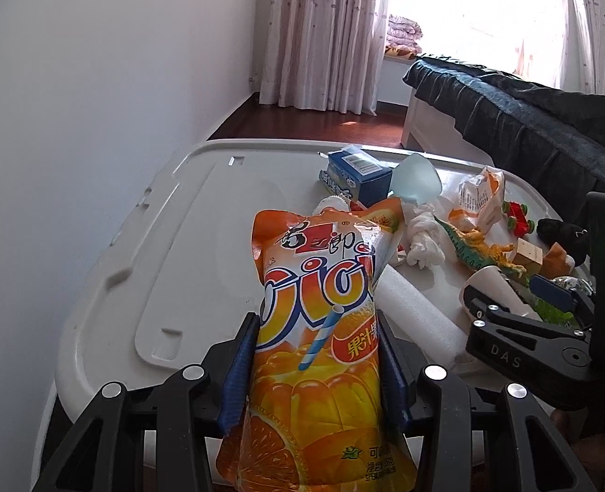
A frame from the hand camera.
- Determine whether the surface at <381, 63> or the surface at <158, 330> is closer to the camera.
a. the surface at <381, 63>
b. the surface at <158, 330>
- b
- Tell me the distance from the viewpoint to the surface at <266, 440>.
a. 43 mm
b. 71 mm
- b
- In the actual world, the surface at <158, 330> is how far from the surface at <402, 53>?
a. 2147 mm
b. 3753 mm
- a
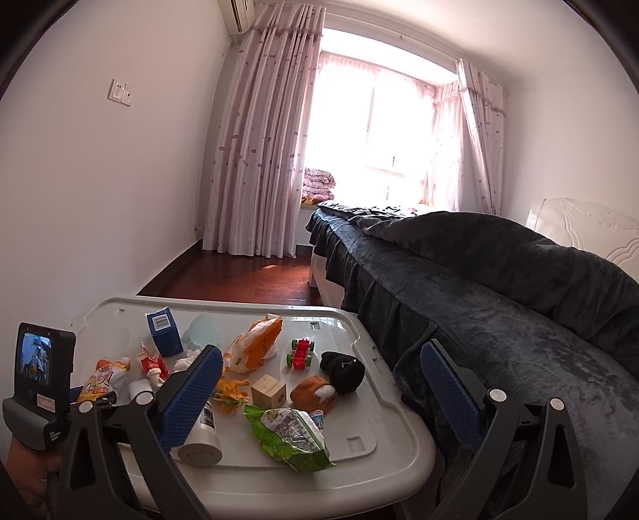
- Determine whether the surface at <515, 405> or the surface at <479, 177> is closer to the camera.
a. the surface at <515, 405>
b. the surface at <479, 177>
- a
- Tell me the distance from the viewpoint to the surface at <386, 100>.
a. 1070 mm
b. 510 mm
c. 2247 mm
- c
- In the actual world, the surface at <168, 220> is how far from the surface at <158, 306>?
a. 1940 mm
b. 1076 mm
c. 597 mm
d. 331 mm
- b
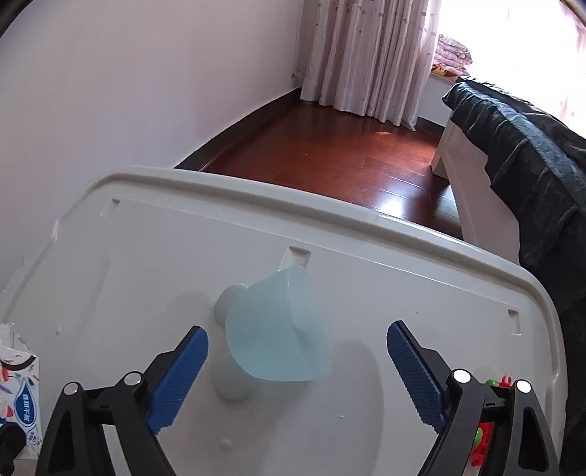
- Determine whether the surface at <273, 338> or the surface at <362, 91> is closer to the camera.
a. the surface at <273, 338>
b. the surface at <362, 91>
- a
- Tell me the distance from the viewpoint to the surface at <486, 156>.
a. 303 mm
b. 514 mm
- b
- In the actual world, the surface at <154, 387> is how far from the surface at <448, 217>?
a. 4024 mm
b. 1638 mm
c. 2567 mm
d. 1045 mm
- d
